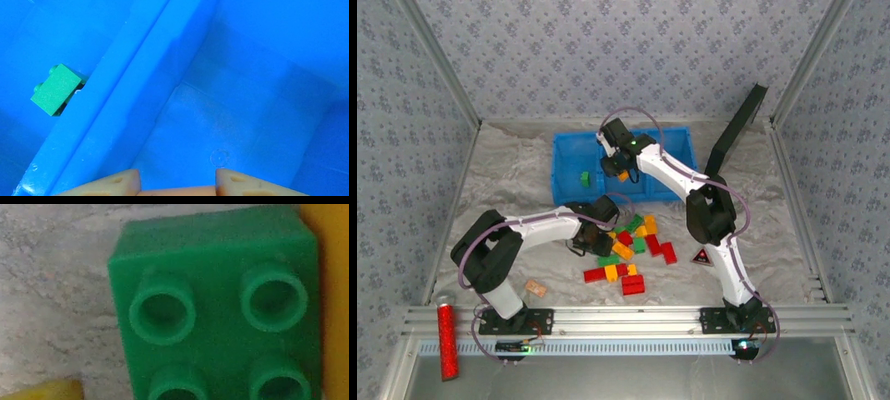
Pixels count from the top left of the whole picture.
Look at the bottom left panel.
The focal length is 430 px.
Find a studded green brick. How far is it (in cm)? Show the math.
Position in the image: (222, 360)
Edge pixels: (126, 358), (320, 352)
Apparent size = sqrt((320 - 126)^2 + (358 - 352)^2) = 194 px
True size ≈ 3.1 cm
Distance from the camera = focal length * true size / apparent size = 430 * 3.1 / 194 = 6.9 cm
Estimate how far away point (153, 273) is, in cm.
6.2
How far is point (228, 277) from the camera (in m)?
0.063
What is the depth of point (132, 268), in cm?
6.3
